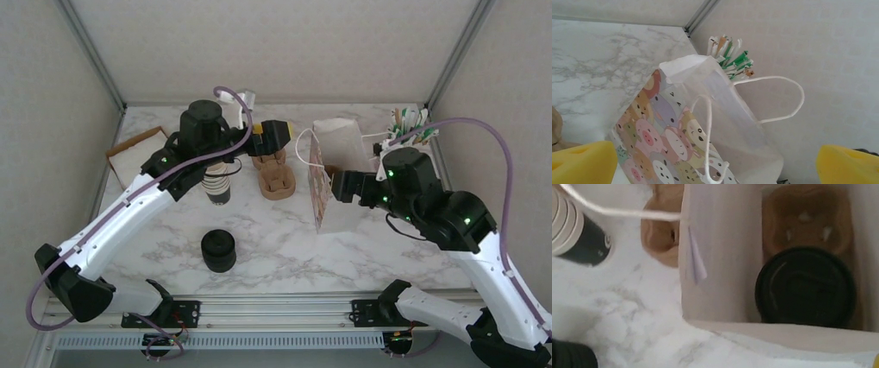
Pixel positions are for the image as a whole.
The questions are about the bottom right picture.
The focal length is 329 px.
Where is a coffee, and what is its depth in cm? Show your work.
Position in the image: (806, 286)
Opposite edges: (756, 282), (855, 289)
Size in pixels = sqrt((855 - 756)^2 + (289 - 282)^2) = 99 px
Real size ≈ 8.7 cm
Depth = focal length * real size / size in pixels = 329 * 8.7 / 99 = 28.9 cm
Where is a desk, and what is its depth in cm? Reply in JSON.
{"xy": [633, 306], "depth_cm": 49.6}
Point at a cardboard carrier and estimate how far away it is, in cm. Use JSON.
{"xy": [808, 218], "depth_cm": 44.7}
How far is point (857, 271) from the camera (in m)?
0.370
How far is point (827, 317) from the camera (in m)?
0.273
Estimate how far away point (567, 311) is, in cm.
53.4
